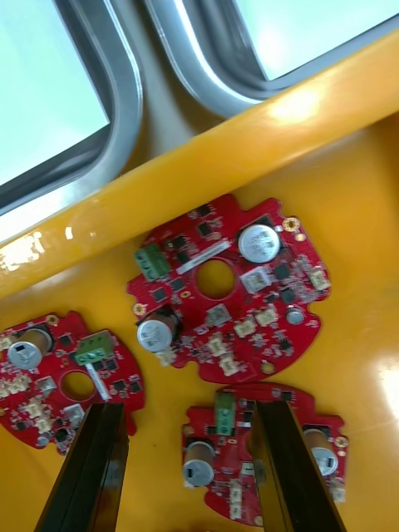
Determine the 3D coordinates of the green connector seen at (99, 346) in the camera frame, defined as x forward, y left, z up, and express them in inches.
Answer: [6.5, 1.8, -1.8]
